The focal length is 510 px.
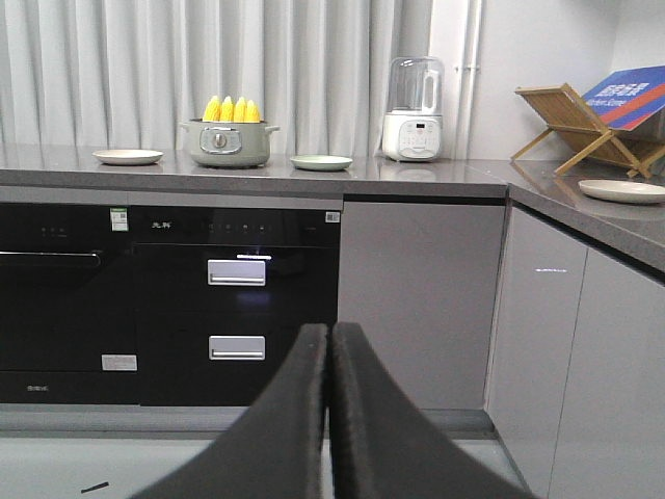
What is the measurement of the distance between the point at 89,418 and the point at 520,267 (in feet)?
4.40

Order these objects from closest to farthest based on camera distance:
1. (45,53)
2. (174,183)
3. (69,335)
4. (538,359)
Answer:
(538,359)
(174,183)
(69,335)
(45,53)

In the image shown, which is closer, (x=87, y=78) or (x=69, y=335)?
(x=69, y=335)

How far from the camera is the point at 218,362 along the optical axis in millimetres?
1508

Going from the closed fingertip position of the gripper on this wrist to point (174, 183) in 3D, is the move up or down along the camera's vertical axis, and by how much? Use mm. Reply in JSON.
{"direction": "up", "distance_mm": 162}

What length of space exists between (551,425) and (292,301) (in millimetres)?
741

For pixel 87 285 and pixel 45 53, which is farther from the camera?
pixel 45 53

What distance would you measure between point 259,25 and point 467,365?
1384 mm

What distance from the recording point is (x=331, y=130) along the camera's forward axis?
2020 mm

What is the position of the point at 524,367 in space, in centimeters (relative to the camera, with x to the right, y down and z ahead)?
(49.6, 34.5, 132.6)

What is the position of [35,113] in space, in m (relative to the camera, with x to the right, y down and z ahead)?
(-1.085, -0.440, 1.905)

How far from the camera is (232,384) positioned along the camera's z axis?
5.168 feet

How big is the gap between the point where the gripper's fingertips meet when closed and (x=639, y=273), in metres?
0.91

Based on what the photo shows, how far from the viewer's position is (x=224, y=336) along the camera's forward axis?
1.49 m

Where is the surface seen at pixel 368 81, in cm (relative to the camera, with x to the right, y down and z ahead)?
(14.3, -57.8, 195.6)

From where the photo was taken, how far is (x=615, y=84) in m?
1.81

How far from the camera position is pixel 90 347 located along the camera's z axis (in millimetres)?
1498

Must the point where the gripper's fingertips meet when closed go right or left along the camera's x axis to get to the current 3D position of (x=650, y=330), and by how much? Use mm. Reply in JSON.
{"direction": "right", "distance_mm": 513}

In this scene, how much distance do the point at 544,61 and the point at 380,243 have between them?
1069 mm

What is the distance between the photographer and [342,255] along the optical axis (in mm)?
1480

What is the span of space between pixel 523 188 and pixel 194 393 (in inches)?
43.32

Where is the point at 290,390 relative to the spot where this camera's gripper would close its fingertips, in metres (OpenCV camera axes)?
(-0.007, -0.004, -0.034)

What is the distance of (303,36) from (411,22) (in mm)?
408

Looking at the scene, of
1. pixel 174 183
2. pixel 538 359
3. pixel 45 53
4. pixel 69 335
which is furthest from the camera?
pixel 45 53

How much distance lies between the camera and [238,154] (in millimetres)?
1500

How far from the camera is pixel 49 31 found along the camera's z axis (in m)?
1.82
